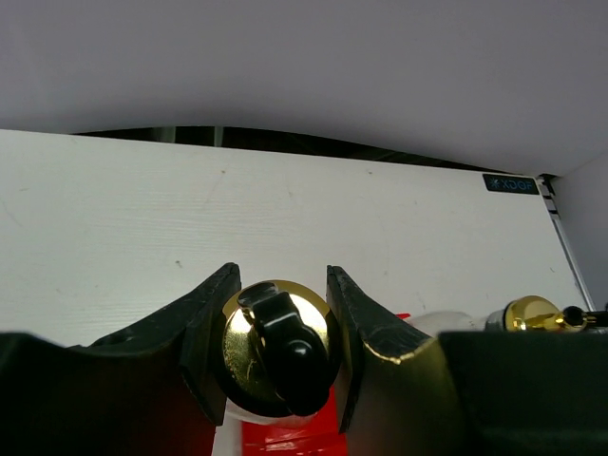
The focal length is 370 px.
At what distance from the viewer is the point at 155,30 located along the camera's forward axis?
0.39 metres

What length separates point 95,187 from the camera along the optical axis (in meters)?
0.45

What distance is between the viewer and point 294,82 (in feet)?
1.53

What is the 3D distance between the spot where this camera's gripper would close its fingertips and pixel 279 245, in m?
0.33

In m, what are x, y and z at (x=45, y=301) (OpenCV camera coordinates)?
(-0.262, 0.073, 0.384)

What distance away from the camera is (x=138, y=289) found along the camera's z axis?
1.351ft

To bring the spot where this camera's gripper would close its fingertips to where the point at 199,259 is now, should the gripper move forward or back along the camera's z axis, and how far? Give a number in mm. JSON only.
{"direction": "forward", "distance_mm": 292}

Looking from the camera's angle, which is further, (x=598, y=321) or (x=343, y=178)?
(x=343, y=178)

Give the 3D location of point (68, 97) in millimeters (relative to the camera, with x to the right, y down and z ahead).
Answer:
(-277, -163, 448)

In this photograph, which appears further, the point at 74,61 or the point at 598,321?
the point at 74,61

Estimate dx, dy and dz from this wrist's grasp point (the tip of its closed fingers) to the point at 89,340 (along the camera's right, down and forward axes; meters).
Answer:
(-0.207, 0.095, 0.230)

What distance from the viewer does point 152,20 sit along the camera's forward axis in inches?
14.69

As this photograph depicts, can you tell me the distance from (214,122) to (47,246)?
0.26 metres

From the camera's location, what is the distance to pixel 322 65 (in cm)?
44.2

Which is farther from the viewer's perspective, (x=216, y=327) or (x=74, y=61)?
(x=74, y=61)

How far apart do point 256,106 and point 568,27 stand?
1.205 ft

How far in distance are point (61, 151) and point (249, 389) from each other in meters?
0.47

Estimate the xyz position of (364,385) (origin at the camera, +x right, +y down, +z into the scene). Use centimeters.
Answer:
(1.2, 2.8, 6.9)

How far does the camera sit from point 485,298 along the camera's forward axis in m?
0.52

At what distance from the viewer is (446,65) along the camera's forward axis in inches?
17.52

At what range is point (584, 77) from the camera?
46.3cm

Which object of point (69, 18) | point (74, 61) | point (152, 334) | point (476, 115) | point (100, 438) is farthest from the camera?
point (476, 115)

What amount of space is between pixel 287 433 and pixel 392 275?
0.789 ft

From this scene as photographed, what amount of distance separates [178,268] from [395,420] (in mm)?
405

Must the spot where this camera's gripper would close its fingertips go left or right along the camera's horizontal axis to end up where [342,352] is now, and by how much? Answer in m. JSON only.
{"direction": "right", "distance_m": 0.017}

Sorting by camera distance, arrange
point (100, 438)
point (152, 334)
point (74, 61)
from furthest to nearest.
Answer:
point (74, 61) → point (152, 334) → point (100, 438)
